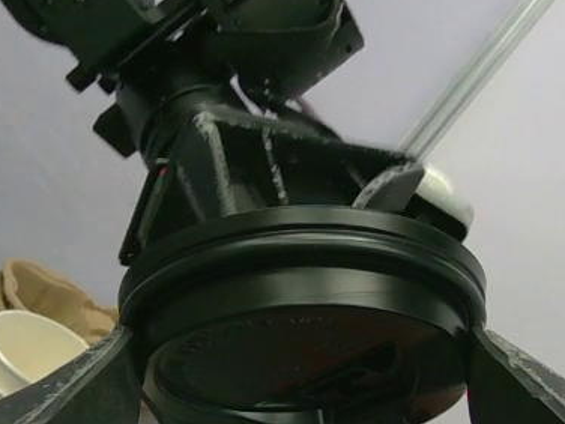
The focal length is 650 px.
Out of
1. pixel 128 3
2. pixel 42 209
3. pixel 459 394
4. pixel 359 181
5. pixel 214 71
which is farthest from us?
pixel 42 209

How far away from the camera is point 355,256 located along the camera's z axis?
4.91 inches

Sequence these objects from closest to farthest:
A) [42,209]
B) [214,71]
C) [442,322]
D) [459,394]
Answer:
[442,322] < [459,394] < [214,71] < [42,209]

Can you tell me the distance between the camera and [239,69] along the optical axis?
1.002 feet

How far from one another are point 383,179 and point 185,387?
12.4 cm

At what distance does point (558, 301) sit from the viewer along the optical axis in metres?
0.755

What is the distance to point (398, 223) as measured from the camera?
13.1 cm

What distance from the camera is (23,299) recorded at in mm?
627

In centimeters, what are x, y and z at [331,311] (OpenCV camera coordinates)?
(0.9, 1.9, 12.2)

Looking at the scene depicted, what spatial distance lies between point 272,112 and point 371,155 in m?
0.082

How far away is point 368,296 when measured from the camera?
12.3 cm

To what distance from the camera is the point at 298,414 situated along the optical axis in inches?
6.23

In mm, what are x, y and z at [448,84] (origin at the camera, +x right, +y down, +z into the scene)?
(248, -187, 974)

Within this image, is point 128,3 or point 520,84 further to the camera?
point 520,84

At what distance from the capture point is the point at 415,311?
0.126 meters

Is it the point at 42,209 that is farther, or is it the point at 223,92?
the point at 42,209

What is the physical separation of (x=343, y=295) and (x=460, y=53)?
0.909 metres

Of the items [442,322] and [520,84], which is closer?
[442,322]

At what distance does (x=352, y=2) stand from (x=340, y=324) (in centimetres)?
78.4

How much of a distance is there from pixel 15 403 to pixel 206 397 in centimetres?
5.9

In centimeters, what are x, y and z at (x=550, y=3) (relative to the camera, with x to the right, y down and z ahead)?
(38.3, -29.5, 93.4)

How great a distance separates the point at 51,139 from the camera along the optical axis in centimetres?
76.4
